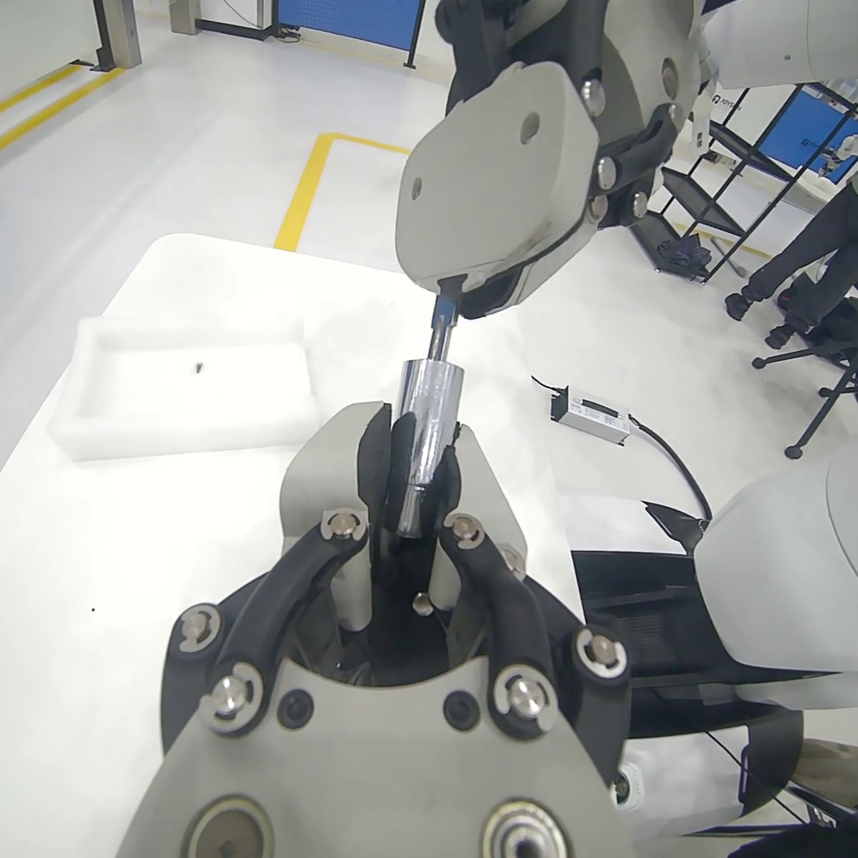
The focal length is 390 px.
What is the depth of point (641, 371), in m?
1.714
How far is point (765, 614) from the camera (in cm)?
34.9
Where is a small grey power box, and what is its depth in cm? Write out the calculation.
Position in the image: (591, 413)
Edges: (553, 399), (630, 431)
Apparent span = sqrt((630 - 553)^2 + (431 - 399)^2) = 83 px
Actual span: about 29.3 cm
Depth = focal length * actual span / apparent span = 390 * 29.3 / 83 = 137.7 cm
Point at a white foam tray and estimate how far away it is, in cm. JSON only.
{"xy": [184, 391], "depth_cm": 43.5}
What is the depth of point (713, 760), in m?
0.567
